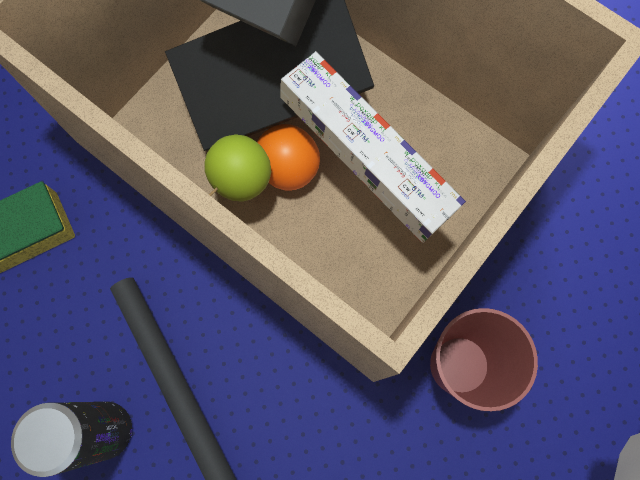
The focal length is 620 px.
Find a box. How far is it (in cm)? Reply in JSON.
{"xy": [253, 68], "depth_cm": 57.3}
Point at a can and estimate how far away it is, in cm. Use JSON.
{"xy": [69, 436], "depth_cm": 46.3}
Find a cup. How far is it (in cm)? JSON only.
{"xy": [485, 360], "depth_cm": 60.1}
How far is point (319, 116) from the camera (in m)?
0.522
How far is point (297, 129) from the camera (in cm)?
60.2
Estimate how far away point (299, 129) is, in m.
0.604
